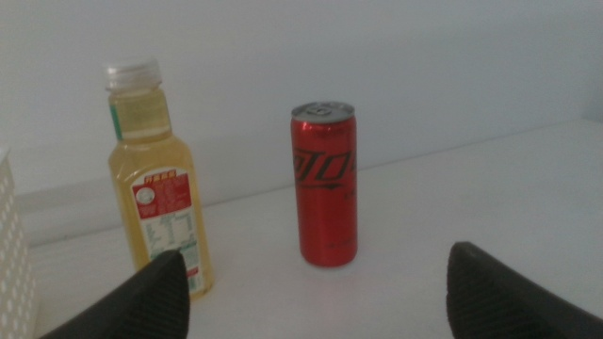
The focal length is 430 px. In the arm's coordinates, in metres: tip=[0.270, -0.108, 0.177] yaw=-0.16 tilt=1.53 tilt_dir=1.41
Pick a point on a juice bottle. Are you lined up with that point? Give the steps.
Juice bottle: pixel (154, 179)
Spot straight below the gripper: below the image
Gap right in the image ≈ -0.113 m
Gap up in the image ≈ 0.192 m
Image right, in the arm's axes = (cos(yaw), sin(yaw)) = (cos(-0.16), sin(-0.16)) = (0.987, -0.159)
Image up, in the arm's axes = (-sin(yaw), cos(yaw)) = (0.159, 0.987)
Move = gap right × image right + gap up × image up = -0.113 × (0.987, -0.159) + 0.192 × (0.159, 0.987) = (-0.081, 0.207) m
Goal = tip + move = (0.270, -0.108) + (-0.081, 0.207) = (0.189, 0.099) m
Length of the move = √((-0.081)² + 0.207²) = 0.222 m
Lined up (within 0.02 m)? 0.222 ≥ 0.02, so no
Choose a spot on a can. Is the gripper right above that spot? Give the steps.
Can: pixel (324, 184)
Spot straight below the gripper: below the image
Gap right in the image ≈ 0.015 m
Gap up in the image ≈ 0.227 m
Image right, in the arm's axes = (cos(yaw), sin(yaw)) = (cos(-0.16), sin(-0.16)) = (0.987, -0.159)
Image up, in the arm's axes = (-sin(yaw), cos(yaw)) = (0.159, 0.987)
Move = gap right × image right + gap up × image up = 0.015 × (0.987, -0.159) + 0.227 × (0.159, 0.987) = (0.051, 0.222) m
Goal = tip + move = (0.270, -0.108) + (0.051, 0.222) = (0.321, 0.114) m
Length of the move = √(0.051² + 0.222²) = 0.228 m
Lined up (within 0.02 m)? 0.228 ≥ 0.02, so no
